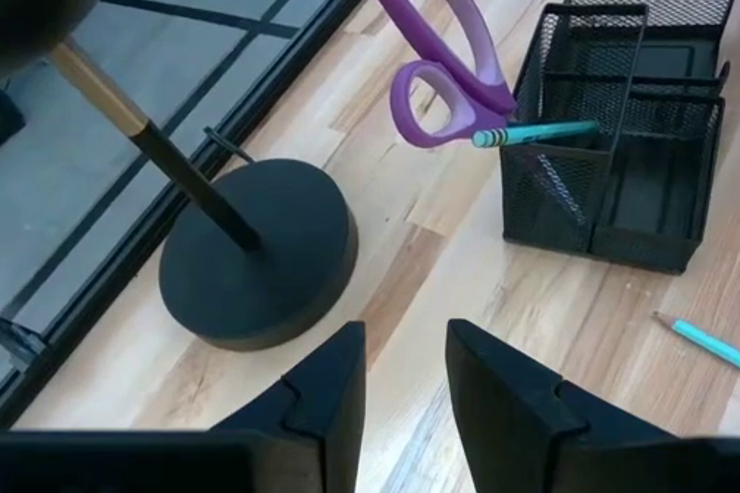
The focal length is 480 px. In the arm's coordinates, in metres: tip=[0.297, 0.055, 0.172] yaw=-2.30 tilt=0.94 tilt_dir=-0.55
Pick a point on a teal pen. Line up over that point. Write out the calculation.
Teal pen: pixel (538, 132)
Going straight down, the gripper lands at: (466, 471)
Offset right in the picture ≈ 0.058 m
Offset up in the picture ≈ 0.135 m
Picture right, in the arm's axes = (cos(yaw), sin(yaw)) = (cos(-2.30), sin(-2.30)) = (-0.666, -0.746)
Picture up, in the arm's axes = (-sin(yaw), cos(yaw)) = (0.746, -0.666)
Move = offset right × picture right + offset up × picture up = 0.058 × (-0.666, -0.746) + 0.135 × (0.746, -0.666) = (0.062, -0.133) m
New position = tip + move = (0.297, 0.055) + (0.062, -0.133) = (0.359, -0.078) m
Distance to move = √(0.062² + (-0.133)²) = 0.147 m
Already lined up (within 0.02 m)? 0.147 ≥ 0.02, so no
